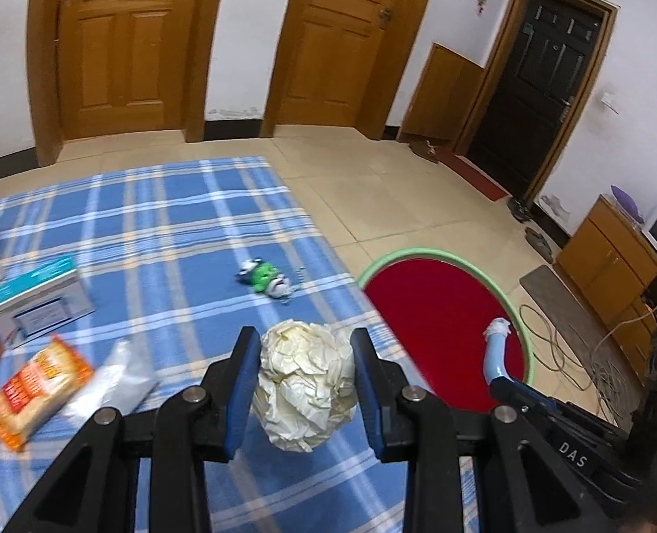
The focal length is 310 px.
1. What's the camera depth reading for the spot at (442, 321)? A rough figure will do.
18 inches
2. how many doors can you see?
three doors
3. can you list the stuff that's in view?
crumpled paper ball, teal and white box, orange food packet, clear plastic, green and white wrapper, red round seat with a green rim, doors, shoes, wooden cabinet
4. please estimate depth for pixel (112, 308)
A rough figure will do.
8 inches
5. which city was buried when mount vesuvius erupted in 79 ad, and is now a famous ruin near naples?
that was pompeii.
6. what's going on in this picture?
a black gripper holds a crumpled ball of cream paper over a blue checked tablecloth, in a tiled room with wooden doors.
